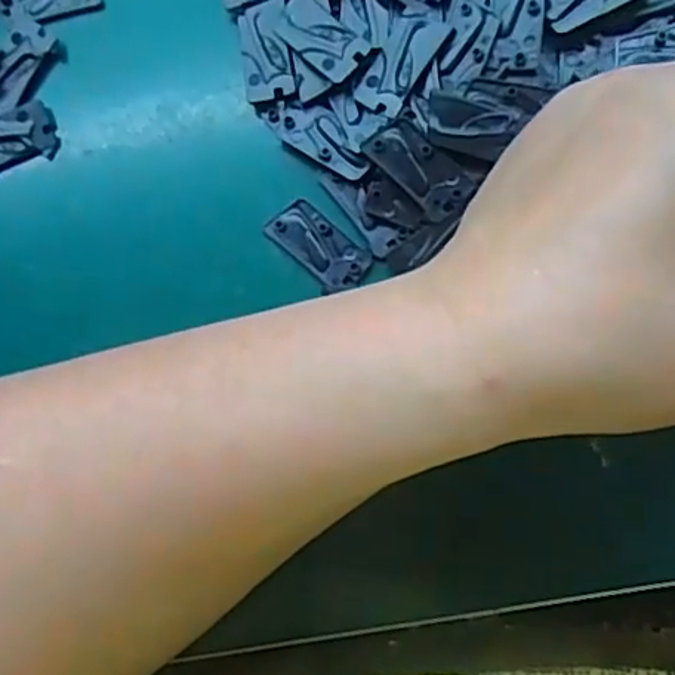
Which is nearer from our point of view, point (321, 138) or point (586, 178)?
point (586, 178)

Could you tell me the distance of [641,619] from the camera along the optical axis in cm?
30.3

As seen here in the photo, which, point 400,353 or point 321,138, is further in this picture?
point 321,138

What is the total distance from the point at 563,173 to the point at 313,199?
3.73 inches

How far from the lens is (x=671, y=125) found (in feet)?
0.594

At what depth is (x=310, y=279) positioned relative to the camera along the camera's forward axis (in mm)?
267

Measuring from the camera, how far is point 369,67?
0.857 feet

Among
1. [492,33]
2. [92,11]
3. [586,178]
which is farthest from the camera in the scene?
[92,11]

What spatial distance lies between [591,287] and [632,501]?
11.6cm

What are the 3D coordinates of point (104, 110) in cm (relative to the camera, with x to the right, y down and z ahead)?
(-7.9, -7.7, 28.1)

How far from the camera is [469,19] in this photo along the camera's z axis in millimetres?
258

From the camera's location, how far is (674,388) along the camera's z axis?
0.185 metres

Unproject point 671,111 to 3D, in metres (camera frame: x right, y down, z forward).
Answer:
(0.074, -0.050, 0.182)

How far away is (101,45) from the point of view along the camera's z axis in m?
0.284

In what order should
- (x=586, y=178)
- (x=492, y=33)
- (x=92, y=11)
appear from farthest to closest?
1. (x=92, y=11)
2. (x=492, y=33)
3. (x=586, y=178)

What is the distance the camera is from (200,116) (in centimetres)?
27.8

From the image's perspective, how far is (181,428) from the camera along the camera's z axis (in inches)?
7.65

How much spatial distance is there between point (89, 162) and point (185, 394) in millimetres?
120

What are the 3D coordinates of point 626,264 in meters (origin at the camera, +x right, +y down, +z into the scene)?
(0.062, -0.016, 0.177)

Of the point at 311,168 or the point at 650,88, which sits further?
the point at 311,168

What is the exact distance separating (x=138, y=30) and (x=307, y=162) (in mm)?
76

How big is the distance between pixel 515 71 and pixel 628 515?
14.5 cm

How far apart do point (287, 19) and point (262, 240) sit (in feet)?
0.234
